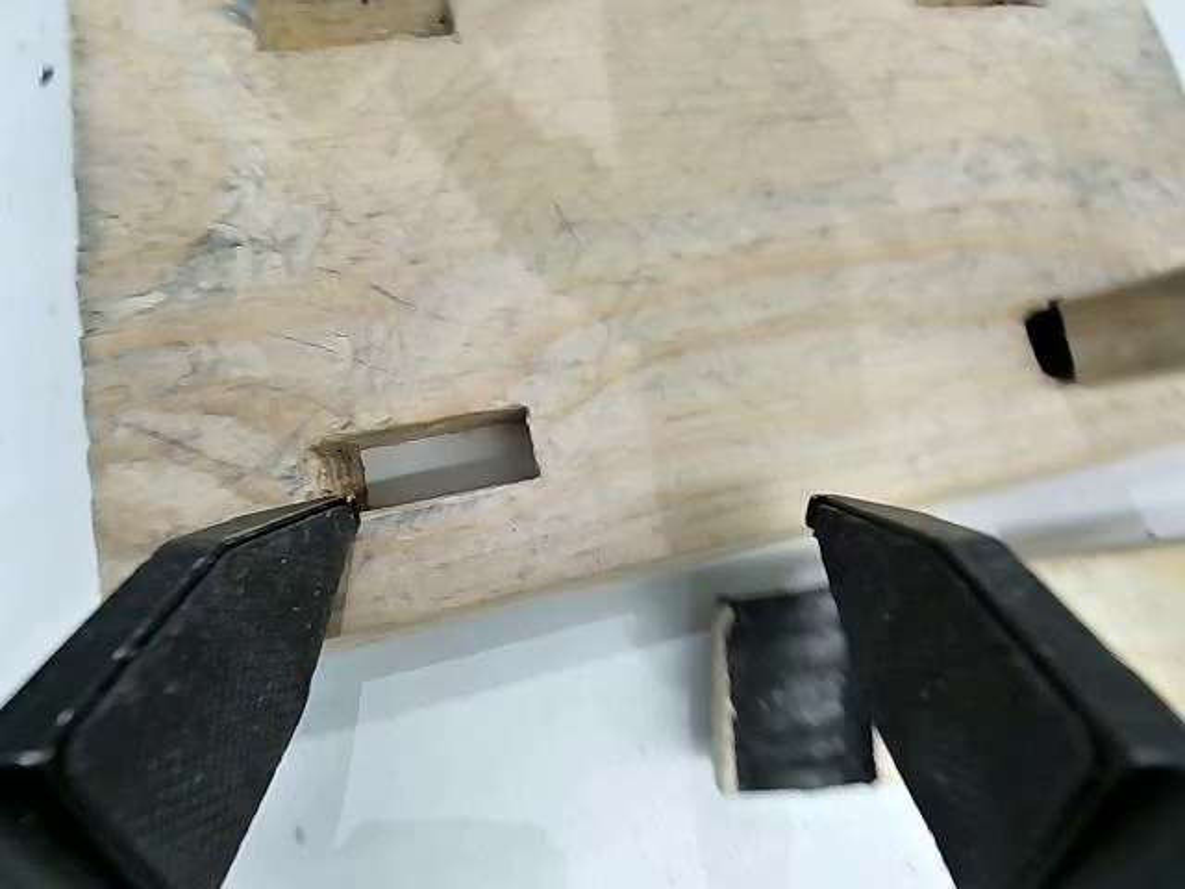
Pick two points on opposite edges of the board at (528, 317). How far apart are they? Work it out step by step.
Physical size: about 18.9 cm
Edges: (84, 317), (1022, 317)
Apparent size = 1022 - 84 = 938 px
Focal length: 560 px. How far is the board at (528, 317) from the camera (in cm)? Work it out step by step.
Depth = focal length * physical size / apparent size = 560 * 18.9 / 938 = 11.3 cm
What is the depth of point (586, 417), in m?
0.110
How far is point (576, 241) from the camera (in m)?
0.117
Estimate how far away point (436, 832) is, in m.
0.105
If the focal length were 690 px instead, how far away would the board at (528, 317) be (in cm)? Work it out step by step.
Depth = focal length * physical size / apparent size = 690 * 18.9 / 938 = 13.9 cm
